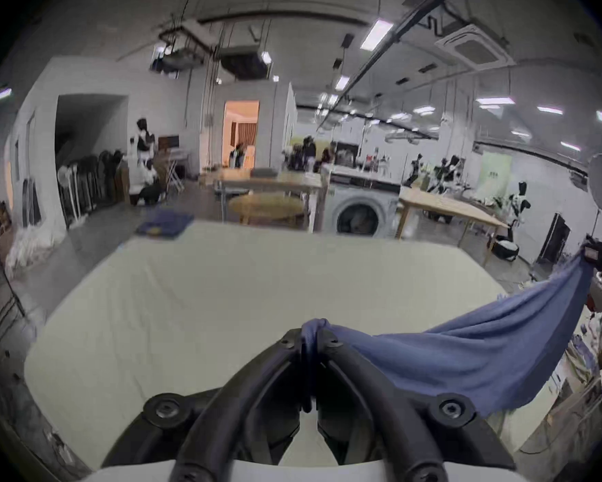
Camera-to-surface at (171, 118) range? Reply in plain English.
It's roughly 3.91 m from the lens.
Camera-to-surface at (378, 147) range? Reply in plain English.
It's roughly 6.62 m from the lens.
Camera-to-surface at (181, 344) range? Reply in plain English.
It's roughly 0.36 m from the lens.
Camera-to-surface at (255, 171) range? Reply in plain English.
It's roughly 1.54 m from the lens.
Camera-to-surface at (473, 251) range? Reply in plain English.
It's roughly 2.46 m from the lens.
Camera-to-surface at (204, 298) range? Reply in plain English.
It's roughly 0.51 m from the lens.
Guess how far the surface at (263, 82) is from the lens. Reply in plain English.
It's roughly 4.55 m from the lens.
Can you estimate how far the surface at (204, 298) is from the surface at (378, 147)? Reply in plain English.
It comes to 7.90 m.
